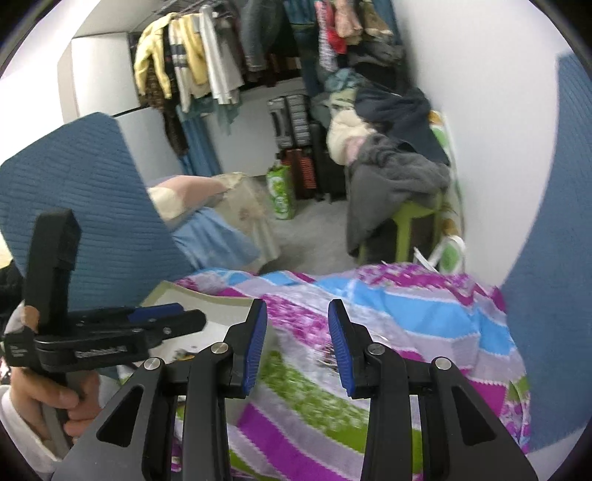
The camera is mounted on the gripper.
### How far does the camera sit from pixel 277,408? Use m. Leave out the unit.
0.269

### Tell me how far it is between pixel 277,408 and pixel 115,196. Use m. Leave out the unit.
0.488

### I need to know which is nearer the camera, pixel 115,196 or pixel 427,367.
pixel 427,367

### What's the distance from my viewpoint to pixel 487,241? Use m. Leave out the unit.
0.495

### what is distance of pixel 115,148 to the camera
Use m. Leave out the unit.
0.336

